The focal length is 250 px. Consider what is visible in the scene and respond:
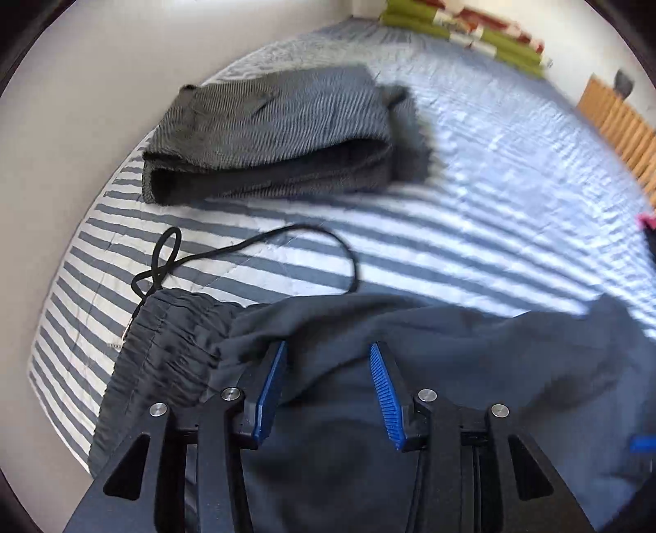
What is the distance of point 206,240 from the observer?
186 millimetres

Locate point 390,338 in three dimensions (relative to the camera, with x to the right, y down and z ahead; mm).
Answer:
(31, 31, 126)

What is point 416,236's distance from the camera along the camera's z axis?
0.178 metres

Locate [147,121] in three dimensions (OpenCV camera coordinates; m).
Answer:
(-0.319, -0.275, 0.295)

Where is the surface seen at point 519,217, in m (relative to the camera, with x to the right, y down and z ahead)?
(0.178, -0.058, 0.186)

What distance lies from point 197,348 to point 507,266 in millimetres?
221

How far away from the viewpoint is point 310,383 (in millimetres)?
117

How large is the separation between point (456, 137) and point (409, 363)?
0.865 ft

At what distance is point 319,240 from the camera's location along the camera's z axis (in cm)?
17.9

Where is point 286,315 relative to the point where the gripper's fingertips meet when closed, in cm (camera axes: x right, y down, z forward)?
(-2.1, -1.7, -0.8)

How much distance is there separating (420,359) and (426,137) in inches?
9.25

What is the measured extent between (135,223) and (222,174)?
126 mm

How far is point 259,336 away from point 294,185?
0.115 m

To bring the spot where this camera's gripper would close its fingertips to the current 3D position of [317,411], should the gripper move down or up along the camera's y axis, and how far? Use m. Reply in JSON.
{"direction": "down", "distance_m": 0.031}

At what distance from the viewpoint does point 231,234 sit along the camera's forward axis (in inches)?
7.33

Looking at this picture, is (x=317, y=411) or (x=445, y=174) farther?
(x=445, y=174)

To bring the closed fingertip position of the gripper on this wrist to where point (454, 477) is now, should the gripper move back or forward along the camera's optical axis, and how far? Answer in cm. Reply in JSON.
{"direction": "back", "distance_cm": 9.0}

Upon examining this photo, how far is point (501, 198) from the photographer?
19.5 cm

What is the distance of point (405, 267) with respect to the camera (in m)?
0.168

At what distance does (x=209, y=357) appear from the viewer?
0.389ft

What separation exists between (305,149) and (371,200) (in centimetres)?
6.6

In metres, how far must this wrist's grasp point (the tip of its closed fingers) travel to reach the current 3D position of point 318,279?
0.050

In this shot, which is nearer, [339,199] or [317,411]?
[317,411]

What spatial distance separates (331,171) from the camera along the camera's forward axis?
0.170 meters
